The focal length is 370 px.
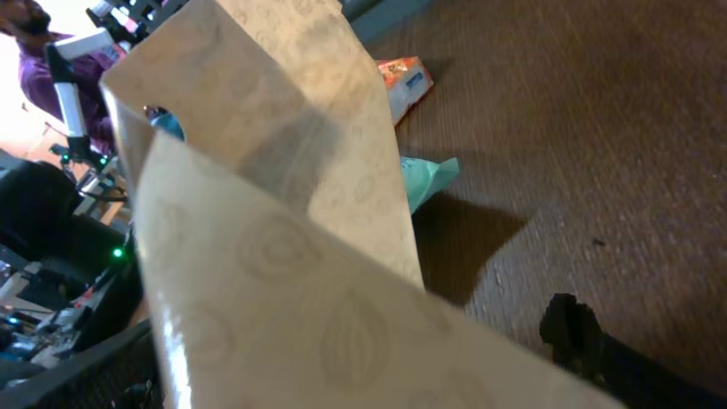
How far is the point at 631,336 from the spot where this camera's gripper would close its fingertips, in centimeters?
7.6

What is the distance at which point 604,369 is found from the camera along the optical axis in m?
0.073

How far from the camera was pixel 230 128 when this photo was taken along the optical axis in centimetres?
8.6

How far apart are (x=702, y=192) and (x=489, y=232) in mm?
68

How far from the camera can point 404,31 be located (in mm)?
352

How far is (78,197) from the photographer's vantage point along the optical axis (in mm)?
361

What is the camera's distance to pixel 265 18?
9.8 centimetres

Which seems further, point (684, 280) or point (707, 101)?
point (707, 101)

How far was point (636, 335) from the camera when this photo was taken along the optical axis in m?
0.101

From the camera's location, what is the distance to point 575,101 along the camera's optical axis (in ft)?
0.544

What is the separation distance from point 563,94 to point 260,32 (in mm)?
145

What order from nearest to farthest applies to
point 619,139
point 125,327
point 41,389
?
point 41,389 < point 619,139 < point 125,327

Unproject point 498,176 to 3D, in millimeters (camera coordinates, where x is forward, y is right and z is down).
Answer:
(169, 63, -12)

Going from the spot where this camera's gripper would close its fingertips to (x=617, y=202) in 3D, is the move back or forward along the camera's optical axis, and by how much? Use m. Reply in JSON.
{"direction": "forward", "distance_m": 0.032}

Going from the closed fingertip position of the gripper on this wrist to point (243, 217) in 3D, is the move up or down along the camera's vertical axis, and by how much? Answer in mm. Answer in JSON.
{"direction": "up", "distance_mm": 32}

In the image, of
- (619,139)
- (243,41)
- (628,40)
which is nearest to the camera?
(243,41)

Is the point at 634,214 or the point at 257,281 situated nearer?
the point at 257,281

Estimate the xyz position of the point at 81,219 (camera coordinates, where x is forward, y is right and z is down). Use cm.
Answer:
(36.7, -28.0, 1.6)

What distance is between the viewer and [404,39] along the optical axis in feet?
1.115

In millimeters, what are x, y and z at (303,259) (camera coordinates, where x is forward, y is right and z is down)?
(70, -11, 11)

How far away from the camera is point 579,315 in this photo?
0.086 meters

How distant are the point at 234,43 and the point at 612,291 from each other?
0.128m

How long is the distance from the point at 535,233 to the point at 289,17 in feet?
0.372

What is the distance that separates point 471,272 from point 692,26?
13.6 centimetres

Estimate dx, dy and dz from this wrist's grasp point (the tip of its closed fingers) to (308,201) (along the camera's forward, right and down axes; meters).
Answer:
(0.003, -0.013, -0.035)

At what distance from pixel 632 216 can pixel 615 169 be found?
0.86 inches

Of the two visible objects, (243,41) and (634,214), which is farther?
(634,214)
